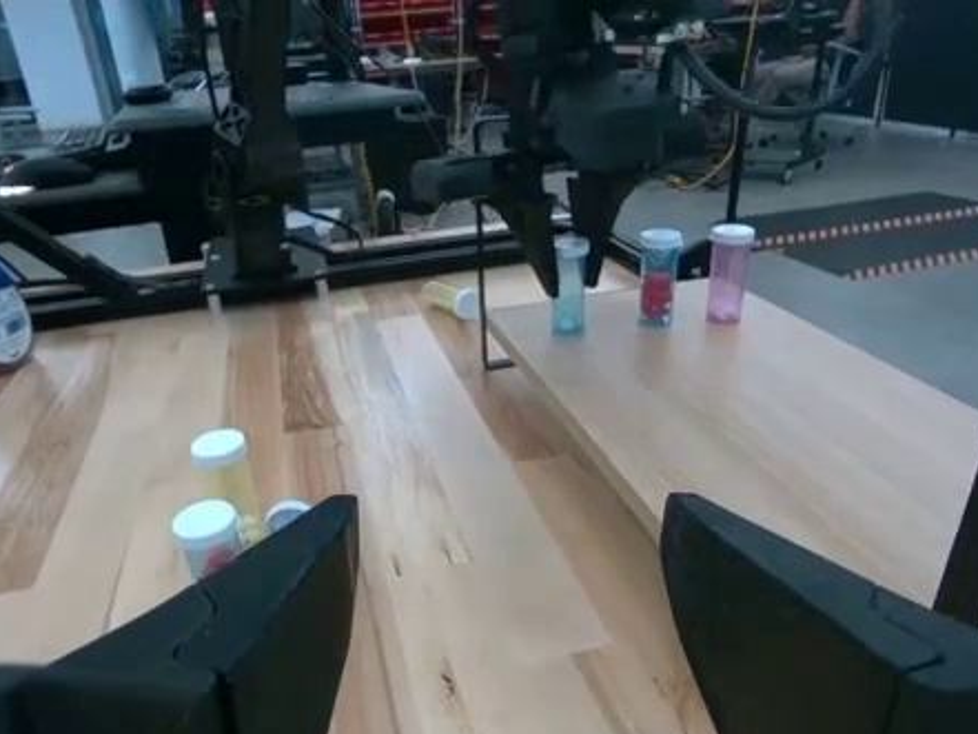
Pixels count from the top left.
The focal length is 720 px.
How far is the white cap at x=220, y=446 laterally from where the fingertips are? Tell me briefly. 4.8 inches to the left or so.
In the approach direction, what's the distance between the fingertips and the white cap at x=220, y=446? Tell me briefly. Still 8.8 inches.
